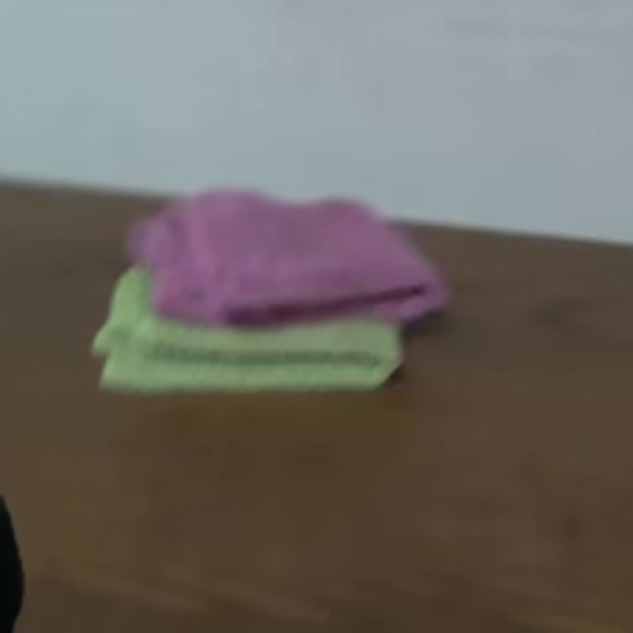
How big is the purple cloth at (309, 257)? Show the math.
True size ~ 16.4 cm
Endpoints: (135, 257), (422, 257)
Size in the image = 422 - 135 = 287 px
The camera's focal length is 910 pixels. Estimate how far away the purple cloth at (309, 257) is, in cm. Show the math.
Distance = focal length * true size / size in the image = 910 * 16.4 / 287 = 52.0 cm
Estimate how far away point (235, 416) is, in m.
0.490
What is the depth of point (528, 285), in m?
0.621
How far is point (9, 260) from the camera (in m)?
0.606
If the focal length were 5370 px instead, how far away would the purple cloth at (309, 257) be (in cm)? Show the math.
Distance = focal length * true size / size in the image = 5370 * 16.4 / 287 = 306.9 cm
